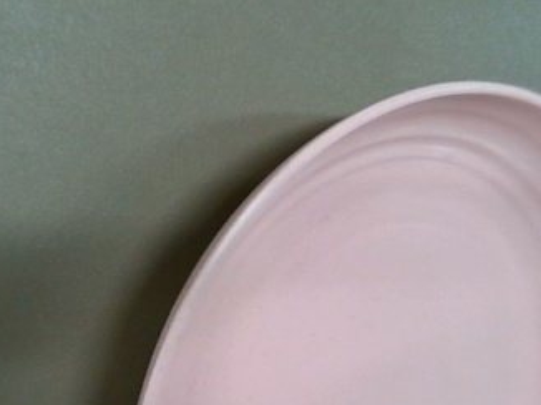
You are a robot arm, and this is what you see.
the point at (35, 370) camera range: 14.7 cm
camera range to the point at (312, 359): 18.1 cm
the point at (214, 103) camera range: 17.1 cm
